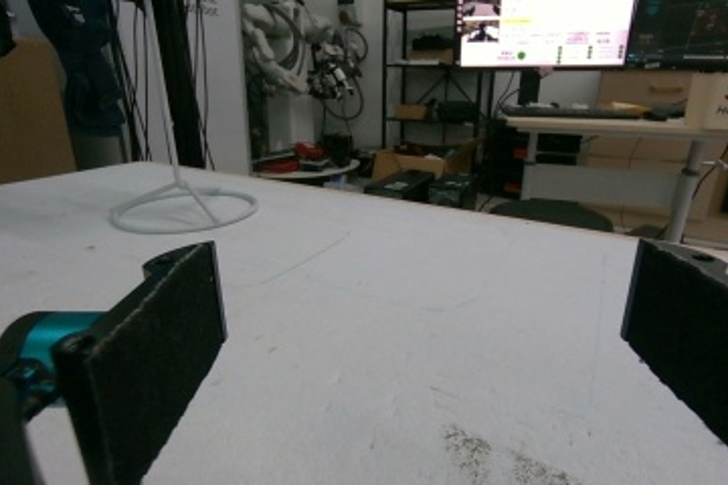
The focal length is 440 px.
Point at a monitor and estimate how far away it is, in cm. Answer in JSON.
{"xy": [514, 35], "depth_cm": 157.5}
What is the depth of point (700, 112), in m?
1.212
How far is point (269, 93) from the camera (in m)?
2.729
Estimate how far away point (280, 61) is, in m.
2.730
